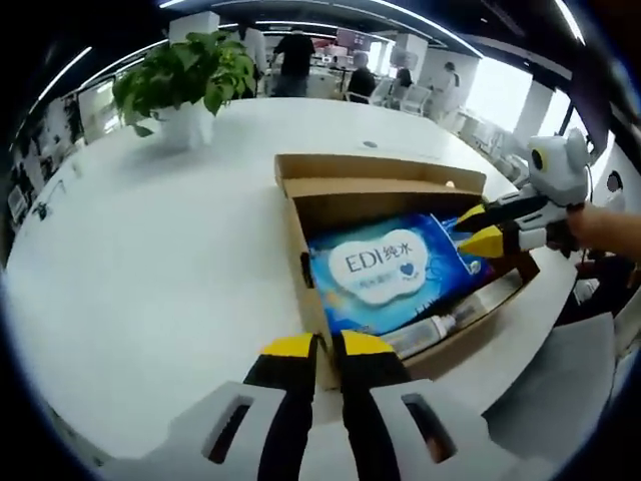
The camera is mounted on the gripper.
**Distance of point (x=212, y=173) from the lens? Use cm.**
34.6

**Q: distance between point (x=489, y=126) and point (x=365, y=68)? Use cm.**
308.1

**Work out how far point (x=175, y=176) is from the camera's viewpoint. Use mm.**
331

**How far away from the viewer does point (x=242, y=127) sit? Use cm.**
51.7

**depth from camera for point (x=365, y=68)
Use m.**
2.027

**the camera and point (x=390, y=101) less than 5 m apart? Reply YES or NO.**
YES

